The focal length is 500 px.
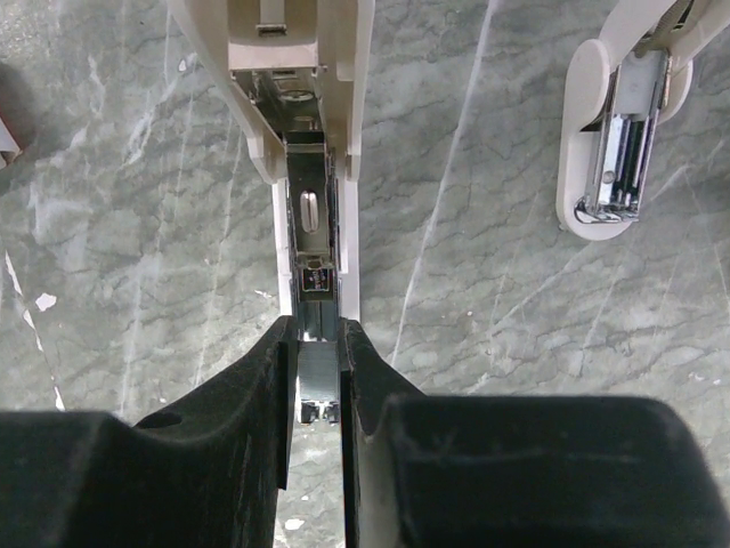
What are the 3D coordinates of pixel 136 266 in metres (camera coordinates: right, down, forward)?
(-0.088, -0.003, 0.185)

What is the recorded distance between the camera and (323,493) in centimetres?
21.8

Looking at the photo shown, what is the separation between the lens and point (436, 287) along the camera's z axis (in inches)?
7.61

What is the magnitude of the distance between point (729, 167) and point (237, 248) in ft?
0.601

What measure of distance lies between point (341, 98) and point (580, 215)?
0.384 ft

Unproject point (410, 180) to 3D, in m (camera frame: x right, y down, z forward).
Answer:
(0.016, -0.034, 0.182)

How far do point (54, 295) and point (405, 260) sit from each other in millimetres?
138

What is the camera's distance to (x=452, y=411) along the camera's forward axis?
36mm

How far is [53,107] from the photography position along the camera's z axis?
16.8 centimetres

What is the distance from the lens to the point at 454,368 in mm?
203

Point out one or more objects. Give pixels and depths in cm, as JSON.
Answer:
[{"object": "opened stapler", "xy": [308, 137], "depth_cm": 12.5}]

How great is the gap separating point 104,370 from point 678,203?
0.763 feet

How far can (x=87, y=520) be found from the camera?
0.100 feet

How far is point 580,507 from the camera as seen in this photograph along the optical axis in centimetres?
3.2

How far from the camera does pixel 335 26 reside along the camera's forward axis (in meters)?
0.073

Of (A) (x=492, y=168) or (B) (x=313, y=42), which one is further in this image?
(A) (x=492, y=168)

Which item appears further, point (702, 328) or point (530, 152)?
point (702, 328)
